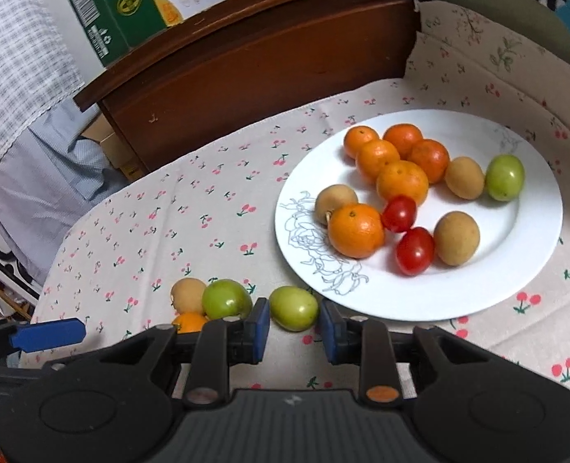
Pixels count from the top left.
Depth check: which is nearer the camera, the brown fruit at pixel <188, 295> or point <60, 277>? brown fruit at pixel <188, 295>
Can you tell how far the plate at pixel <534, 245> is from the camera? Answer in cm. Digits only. 12.7
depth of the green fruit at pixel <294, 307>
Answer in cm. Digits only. 15.0
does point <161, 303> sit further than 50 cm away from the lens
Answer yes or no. no
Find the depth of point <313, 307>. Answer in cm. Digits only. 15.5
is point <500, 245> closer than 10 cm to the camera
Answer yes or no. no
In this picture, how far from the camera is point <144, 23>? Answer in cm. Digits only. 27.3
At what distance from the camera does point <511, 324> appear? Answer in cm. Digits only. 11.7
